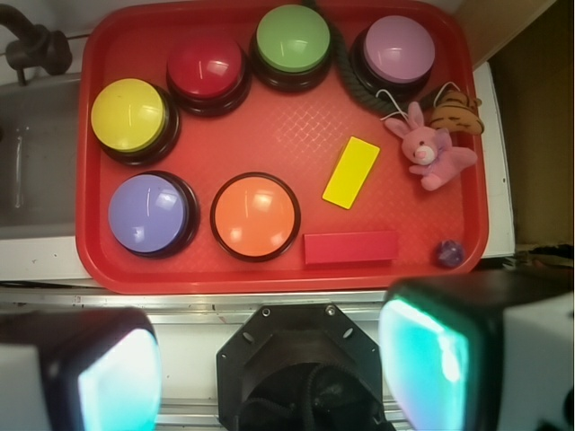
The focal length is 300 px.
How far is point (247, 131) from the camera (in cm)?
30.0
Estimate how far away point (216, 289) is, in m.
0.281
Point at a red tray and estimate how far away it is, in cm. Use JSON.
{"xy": [288, 269], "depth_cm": 29.1}
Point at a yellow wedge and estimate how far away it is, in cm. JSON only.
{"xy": [350, 172], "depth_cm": 28.4}
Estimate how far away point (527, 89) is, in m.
0.284
